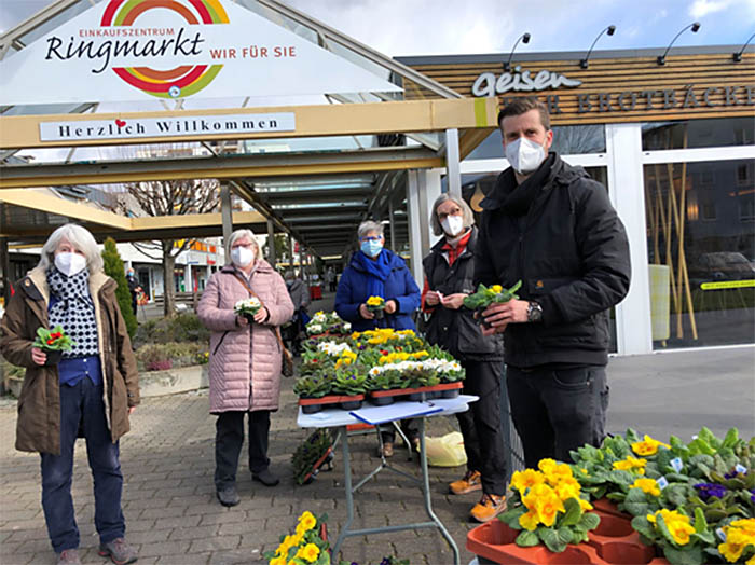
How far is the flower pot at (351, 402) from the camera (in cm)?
297.3
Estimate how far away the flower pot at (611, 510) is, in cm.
149.0
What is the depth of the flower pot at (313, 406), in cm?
298.0
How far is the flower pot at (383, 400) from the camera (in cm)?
304.1
